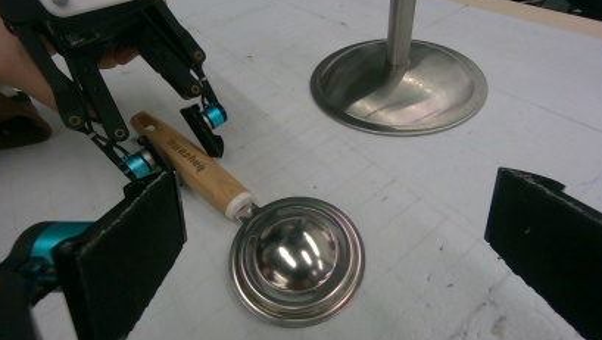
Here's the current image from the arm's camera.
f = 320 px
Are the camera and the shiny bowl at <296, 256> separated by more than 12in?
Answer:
Nope.
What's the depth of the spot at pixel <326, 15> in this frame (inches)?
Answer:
About 15.4in.
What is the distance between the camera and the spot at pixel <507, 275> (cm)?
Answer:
About 15.7cm.
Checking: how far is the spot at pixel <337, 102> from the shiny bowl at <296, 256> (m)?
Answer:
About 0.141m.
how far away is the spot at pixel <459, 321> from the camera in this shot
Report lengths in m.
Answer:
About 0.145m.
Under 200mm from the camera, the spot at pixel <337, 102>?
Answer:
Nope.
